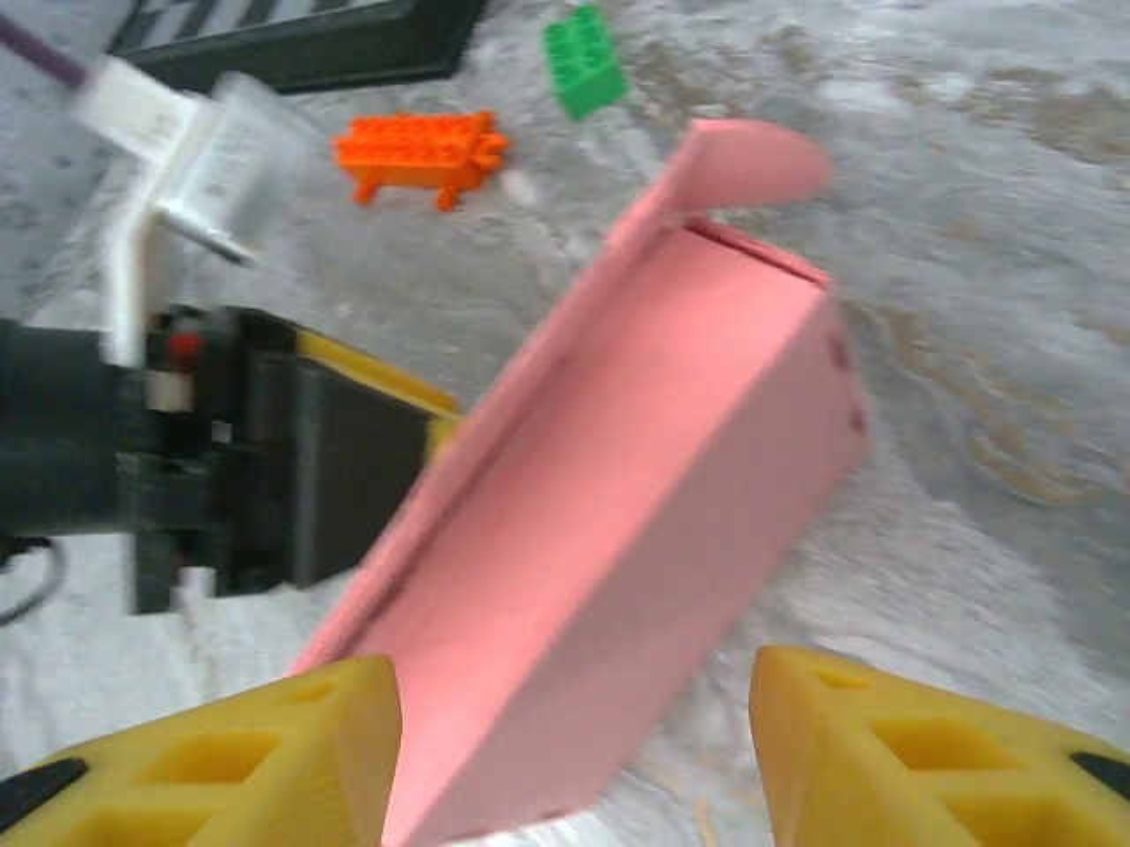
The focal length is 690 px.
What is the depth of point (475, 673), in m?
0.14
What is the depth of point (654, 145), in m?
0.31
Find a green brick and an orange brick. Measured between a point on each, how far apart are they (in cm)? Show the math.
Green brick: at (583, 60), depth ≈ 32.4 cm
Orange brick: at (421, 157), depth ≈ 35.2 cm
Offset in the image plane ≈ 9.0 cm
Depth offset = 35.2 - 32.4 = 2.8 cm
Distance = √(offset in the image plane² + depth offset²) = √(9.0² + 2.8²) = 9.4 cm
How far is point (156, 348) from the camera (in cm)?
17.0
